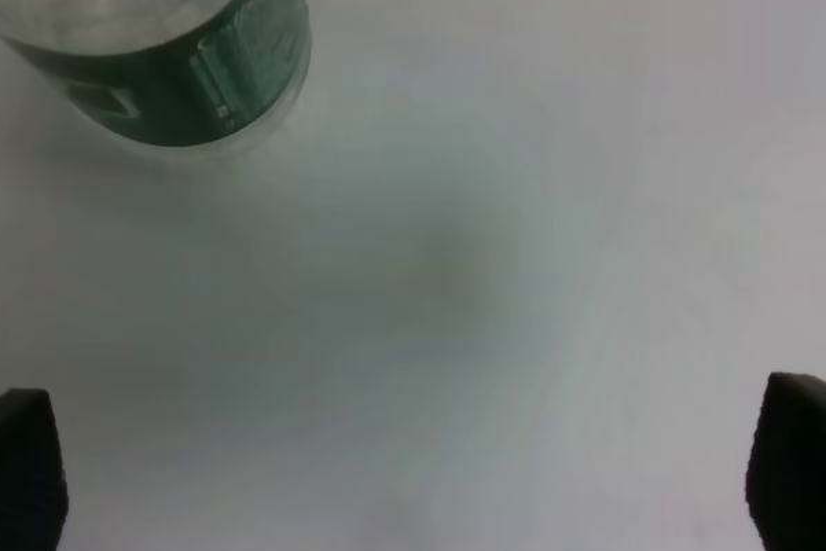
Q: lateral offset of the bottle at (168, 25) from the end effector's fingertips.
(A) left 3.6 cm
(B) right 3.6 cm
A
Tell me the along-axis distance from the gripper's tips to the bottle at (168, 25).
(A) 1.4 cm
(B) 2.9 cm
B
